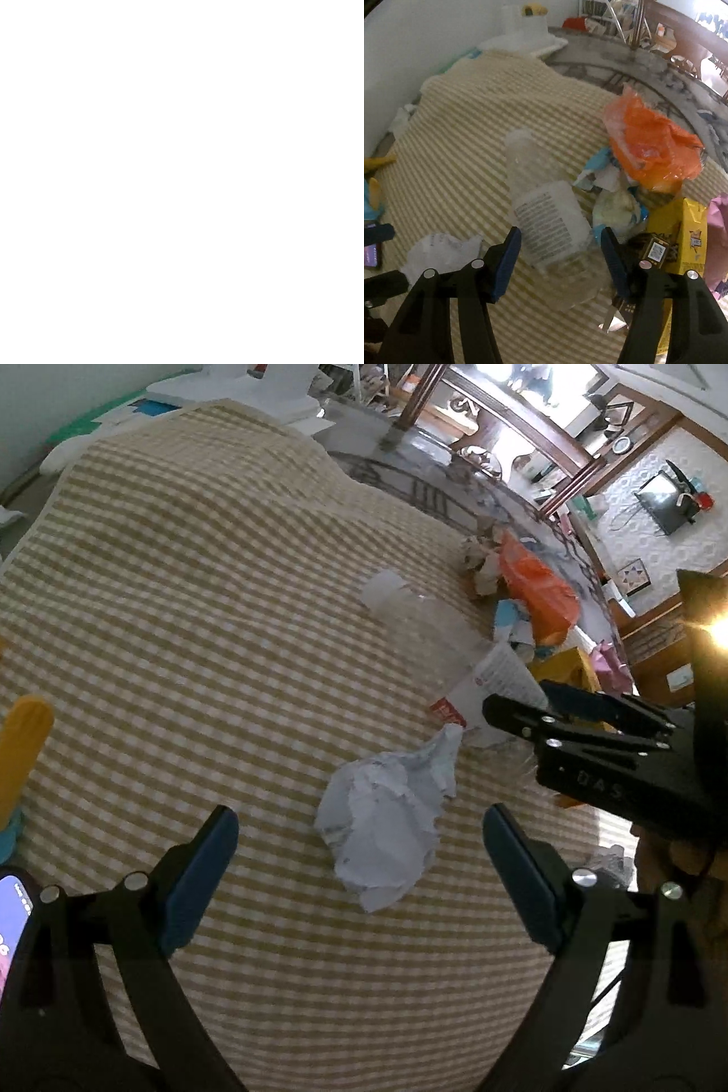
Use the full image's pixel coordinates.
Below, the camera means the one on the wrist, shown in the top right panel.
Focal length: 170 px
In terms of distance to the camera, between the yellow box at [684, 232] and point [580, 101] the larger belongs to point [580, 101].
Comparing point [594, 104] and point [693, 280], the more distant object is point [594, 104].
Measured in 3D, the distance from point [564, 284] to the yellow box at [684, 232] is 11.3 cm.
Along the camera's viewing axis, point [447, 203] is 18.1 cm out.
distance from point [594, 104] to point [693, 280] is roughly 23.7 cm
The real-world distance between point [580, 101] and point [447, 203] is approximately 22.4 cm.
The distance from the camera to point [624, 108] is 12.6 cm.
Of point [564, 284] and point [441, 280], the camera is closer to point [441, 280].
